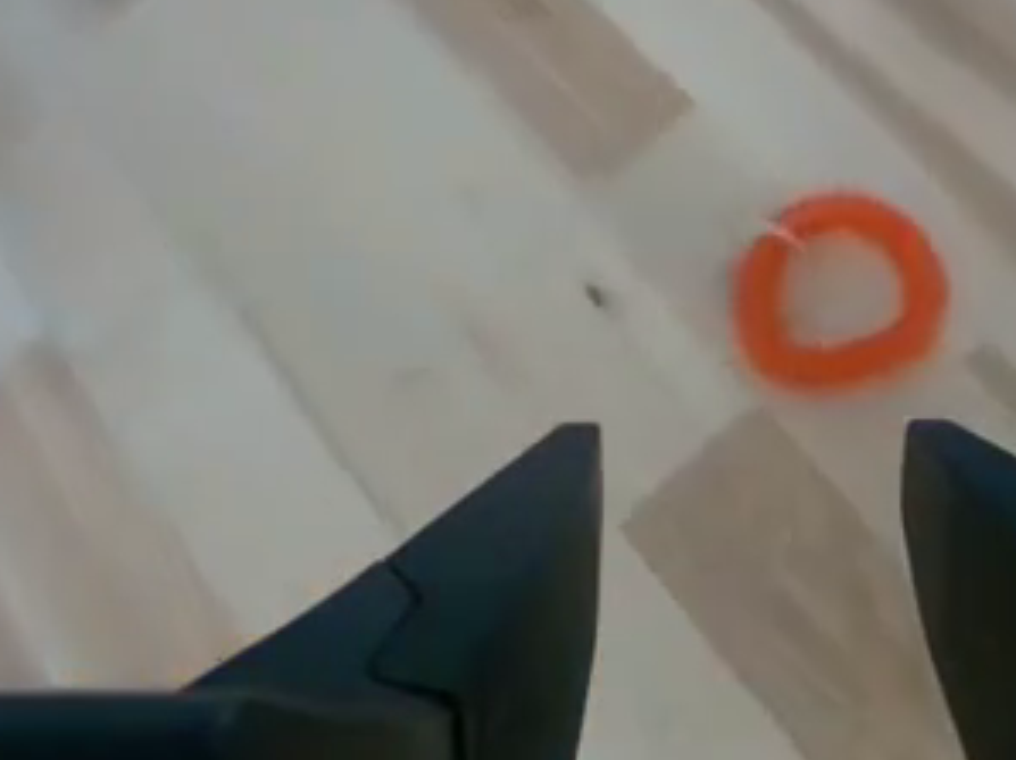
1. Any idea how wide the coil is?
~5.7 centimeters.
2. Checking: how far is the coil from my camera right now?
~29.0 centimeters.
